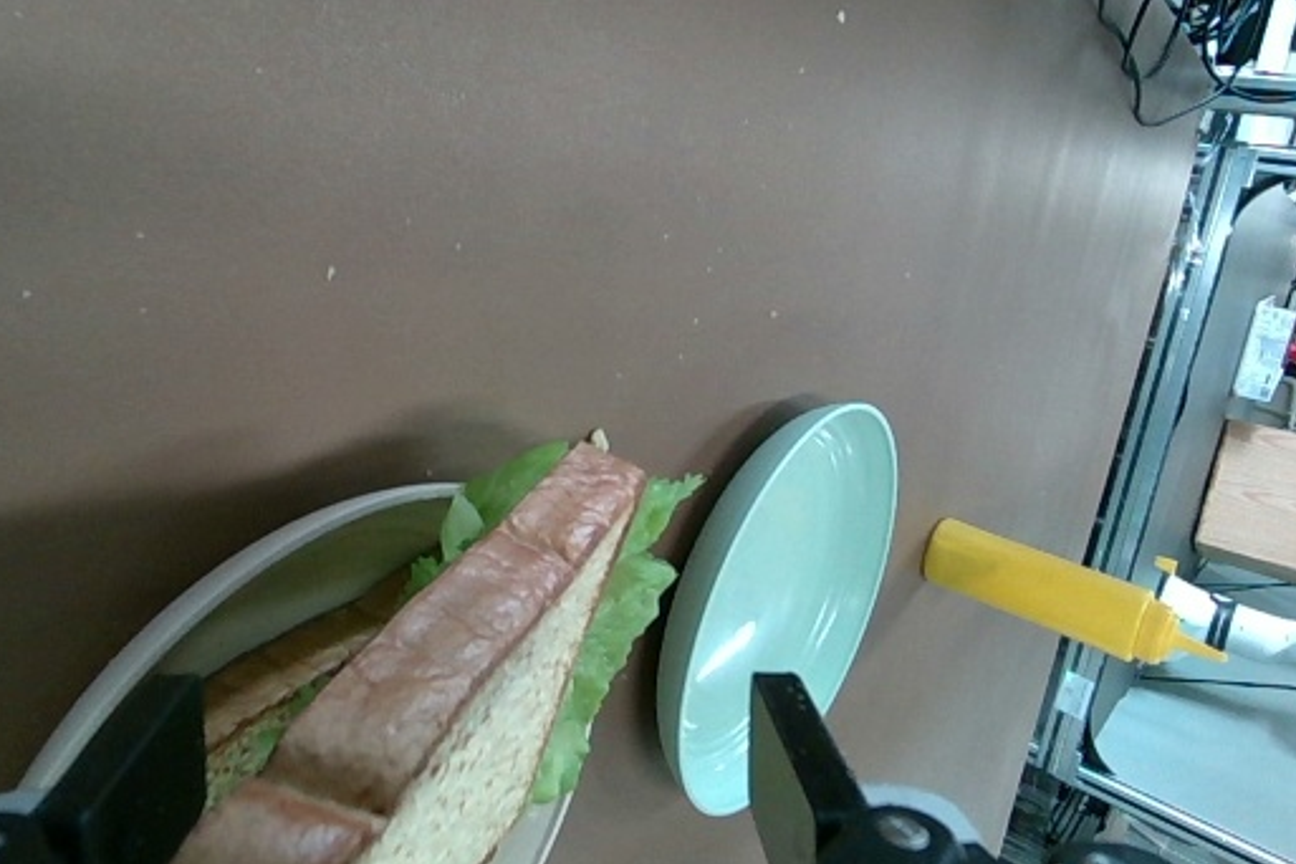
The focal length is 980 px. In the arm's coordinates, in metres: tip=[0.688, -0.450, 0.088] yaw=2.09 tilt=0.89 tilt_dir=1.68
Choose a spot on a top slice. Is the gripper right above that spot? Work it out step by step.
Top slice: pixel (461, 701)
Spot straight below the gripper: (464, 688)
Error right in the picture ≈ -0.004 m
Error up in the picture ≈ 0.001 m
Picture right, in the arm's axes = (cos(yaw), sin(yaw)) = (cos(2.09), sin(2.09)) = (-0.496, 0.868)
Picture up, in the arm's axes = (-sin(yaw), cos(yaw)) = (-0.868, -0.496)
Move = error right × picture right + error up × picture up = -0.004 × (-0.496, 0.868) + 0.001 × (-0.868, -0.496) = (0.001, -0.004) m
Target = tip + move = (0.688, -0.450) + (0.001, -0.004) = (0.689, -0.454) m
Distance to move = √(0.001² + (-0.004)²) = 0.004 m
Lined up (within 0.02 m)? 0.004 < 0.02, so yes
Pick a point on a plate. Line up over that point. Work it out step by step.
Plate: pixel (208, 607)
Spot straight below the gripper: (464, 688)
Error right in the picture ≈ -0.006 m
Error up in the picture ≈ -0.018 m (as if seen from straight overhead; perspective puts the point's pixel above the landing spot)
Picture right, in the arm's axes = (cos(yaw), sin(yaw)) = (cos(2.09), sin(2.09)) = (-0.496, 0.868)
Picture up, in the arm's axes = (-sin(yaw), cos(yaw)) = (-0.868, -0.496)
Move = error right × picture right + error up × picture up = -0.006 × (-0.496, 0.868) + (-0.018) × (-0.868, -0.496) = (0.019, 0.004) m
Target = tip + move = (0.688, -0.450) + (0.019, 0.004) = (0.707, -0.446) m
Distance to move = √(0.019² + 0.004²) = 0.019 m
Already lined up (within 0.02 m)? 0.019 < 0.02, so yes
